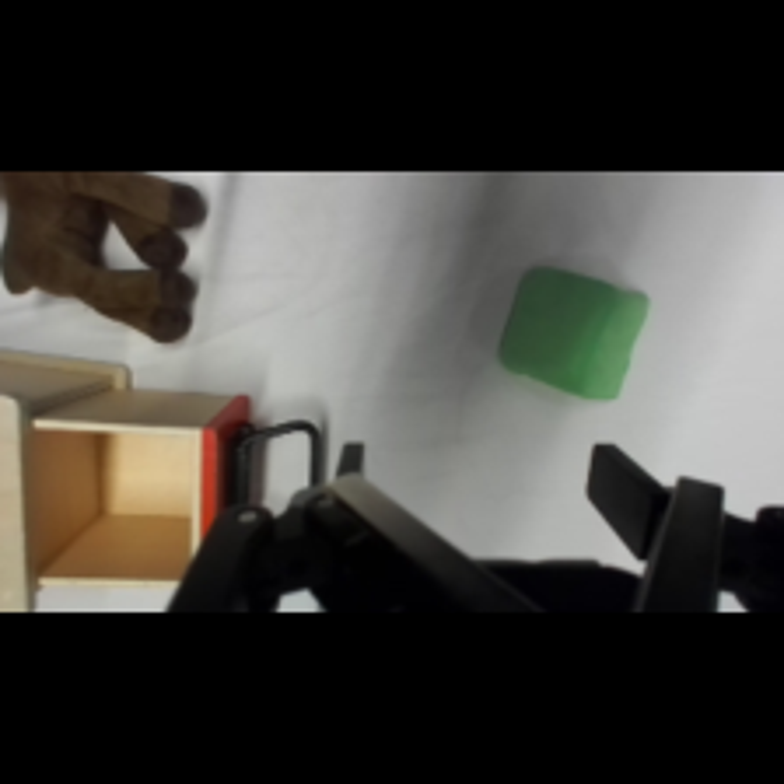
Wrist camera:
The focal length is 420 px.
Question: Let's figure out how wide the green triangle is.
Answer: Roughly 96 mm.

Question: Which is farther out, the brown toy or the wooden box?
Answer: The wooden box.

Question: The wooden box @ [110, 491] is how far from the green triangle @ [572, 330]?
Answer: Roughly 387 mm.

